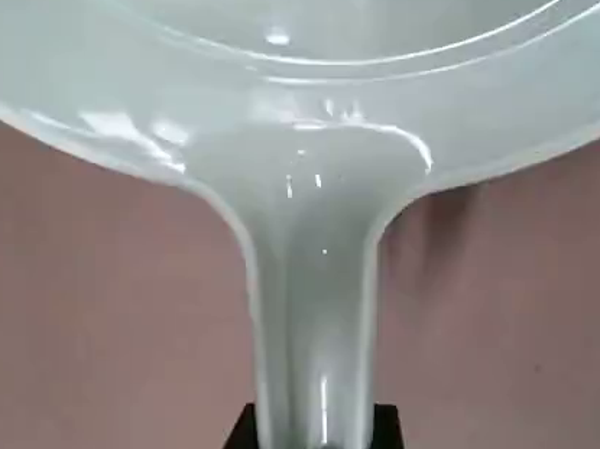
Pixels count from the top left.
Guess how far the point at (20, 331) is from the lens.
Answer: 29.0 centimetres
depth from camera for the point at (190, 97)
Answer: 14.2 centimetres
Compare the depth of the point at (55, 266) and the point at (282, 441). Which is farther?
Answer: the point at (55, 266)
